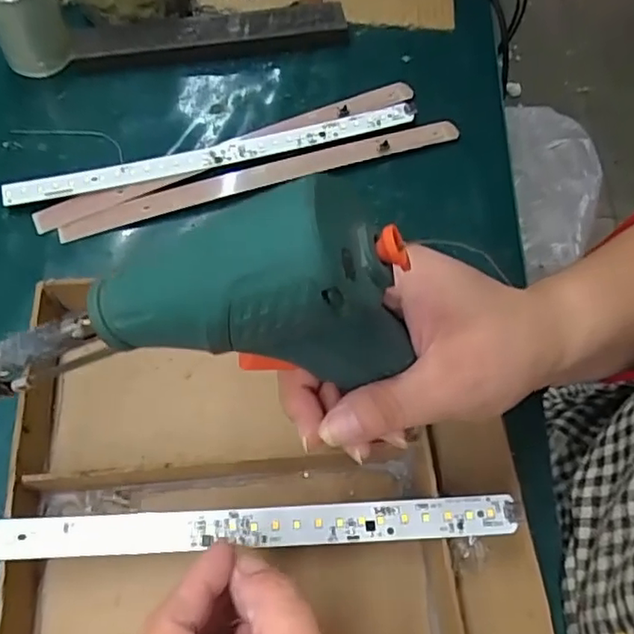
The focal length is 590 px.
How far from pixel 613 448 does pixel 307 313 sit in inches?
7.82

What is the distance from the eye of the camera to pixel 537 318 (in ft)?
0.81

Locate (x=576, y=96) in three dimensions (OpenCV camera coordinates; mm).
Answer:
(665, -567, 1553)

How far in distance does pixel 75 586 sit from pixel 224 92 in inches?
13.64

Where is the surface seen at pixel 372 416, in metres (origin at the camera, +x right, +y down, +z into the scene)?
(0.021, 0.038, 0.228)

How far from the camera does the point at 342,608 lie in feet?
0.96

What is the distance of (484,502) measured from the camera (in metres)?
0.28

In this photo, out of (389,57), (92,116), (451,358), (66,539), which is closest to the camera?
(451,358)

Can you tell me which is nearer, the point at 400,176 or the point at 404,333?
the point at 404,333

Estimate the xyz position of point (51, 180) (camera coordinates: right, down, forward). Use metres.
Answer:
(-0.179, -0.092, 0.391)

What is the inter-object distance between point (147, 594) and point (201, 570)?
106 mm

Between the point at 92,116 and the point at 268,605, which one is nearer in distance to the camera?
the point at 268,605

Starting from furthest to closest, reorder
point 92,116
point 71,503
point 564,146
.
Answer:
point 564,146 > point 92,116 > point 71,503

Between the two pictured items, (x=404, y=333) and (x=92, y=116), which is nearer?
(x=404, y=333)

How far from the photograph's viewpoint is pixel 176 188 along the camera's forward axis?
0.40 m

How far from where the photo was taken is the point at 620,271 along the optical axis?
0.30 meters

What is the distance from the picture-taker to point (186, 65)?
456 millimetres

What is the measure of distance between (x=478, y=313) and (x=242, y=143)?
9.71 inches

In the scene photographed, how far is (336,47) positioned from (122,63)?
6.57 inches

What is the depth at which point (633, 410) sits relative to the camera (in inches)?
11.09

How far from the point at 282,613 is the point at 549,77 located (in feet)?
5.36

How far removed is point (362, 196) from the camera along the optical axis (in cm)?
40.9

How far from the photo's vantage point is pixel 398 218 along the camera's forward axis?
1.344 feet
